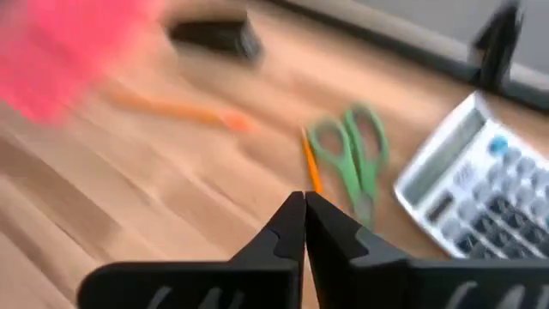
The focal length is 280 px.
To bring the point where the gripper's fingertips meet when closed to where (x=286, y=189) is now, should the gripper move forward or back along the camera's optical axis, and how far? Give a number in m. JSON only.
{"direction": "forward", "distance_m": 0.165}

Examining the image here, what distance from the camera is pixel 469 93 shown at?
0.898 feet

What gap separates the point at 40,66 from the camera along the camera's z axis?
368 mm

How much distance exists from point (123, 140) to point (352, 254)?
12.85 inches

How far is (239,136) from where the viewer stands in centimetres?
29.8

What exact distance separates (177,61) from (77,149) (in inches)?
6.17

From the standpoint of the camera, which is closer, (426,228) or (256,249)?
(256,249)

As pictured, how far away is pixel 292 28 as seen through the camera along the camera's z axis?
32.9 cm

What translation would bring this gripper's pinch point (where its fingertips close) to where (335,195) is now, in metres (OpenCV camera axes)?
(0.043, 0.020, 0.156)

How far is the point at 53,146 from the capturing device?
1.083 feet

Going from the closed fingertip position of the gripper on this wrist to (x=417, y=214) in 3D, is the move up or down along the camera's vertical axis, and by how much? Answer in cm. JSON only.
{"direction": "down", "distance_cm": 3.5}

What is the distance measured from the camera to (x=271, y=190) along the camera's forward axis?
0.28m

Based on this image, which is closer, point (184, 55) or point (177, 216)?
point (177, 216)

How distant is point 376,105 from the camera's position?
0.938 ft

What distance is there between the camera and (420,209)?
0.25m

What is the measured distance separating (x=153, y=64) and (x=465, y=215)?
37.4 cm

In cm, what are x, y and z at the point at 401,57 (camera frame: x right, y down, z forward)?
(13.1, -10.5, 29.7)

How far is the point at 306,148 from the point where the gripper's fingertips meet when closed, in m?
0.17

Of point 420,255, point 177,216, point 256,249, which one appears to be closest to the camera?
point 256,249

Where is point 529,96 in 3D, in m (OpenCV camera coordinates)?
(0.232, -0.054, 0.256)

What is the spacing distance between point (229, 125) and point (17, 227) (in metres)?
0.26

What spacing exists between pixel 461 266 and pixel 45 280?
379mm

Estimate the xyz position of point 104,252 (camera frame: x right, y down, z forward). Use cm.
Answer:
(-18.0, 10.0, 28.2)

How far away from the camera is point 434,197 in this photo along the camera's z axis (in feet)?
0.82

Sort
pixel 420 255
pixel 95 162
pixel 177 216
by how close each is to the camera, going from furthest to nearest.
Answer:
pixel 95 162, pixel 177 216, pixel 420 255

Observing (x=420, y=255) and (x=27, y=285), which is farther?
(x=27, y=285)

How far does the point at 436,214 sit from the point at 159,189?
0.894 ft
